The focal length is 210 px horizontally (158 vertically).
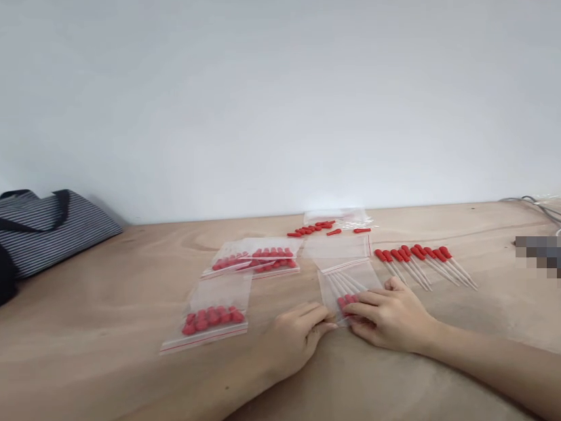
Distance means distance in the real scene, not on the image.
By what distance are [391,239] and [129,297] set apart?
19.94 inches

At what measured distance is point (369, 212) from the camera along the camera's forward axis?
22.80 inches

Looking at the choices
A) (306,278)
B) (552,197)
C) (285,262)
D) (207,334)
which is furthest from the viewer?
(552,197)

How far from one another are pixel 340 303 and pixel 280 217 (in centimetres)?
38.1

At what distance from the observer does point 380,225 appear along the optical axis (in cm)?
50.2

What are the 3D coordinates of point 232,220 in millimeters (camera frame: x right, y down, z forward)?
(-129, 41, 681)

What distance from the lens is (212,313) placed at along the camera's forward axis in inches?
13.20

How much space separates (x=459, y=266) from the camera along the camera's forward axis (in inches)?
12.05

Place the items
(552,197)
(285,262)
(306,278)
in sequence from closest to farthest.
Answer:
(306,278)
(285,262)
(552,197)

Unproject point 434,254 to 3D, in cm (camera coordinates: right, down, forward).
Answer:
(29.4, 11.3, 35.0)

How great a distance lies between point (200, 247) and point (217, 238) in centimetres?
4.7

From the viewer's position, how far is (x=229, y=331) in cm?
29.8

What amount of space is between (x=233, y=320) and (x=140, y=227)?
0.55 meters

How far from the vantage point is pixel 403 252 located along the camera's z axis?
0.37 metres

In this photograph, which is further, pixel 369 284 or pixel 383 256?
pixel 383 256

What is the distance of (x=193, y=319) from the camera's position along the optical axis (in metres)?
0.33

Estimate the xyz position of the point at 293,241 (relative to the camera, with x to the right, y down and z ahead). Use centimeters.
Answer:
(3.0, 9.5, 49.2)

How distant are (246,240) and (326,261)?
8.78 inches

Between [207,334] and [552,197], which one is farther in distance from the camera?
[552,197]

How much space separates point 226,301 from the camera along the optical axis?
35.1 centimetres

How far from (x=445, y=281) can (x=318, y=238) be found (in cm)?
28.5

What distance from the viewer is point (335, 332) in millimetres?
255
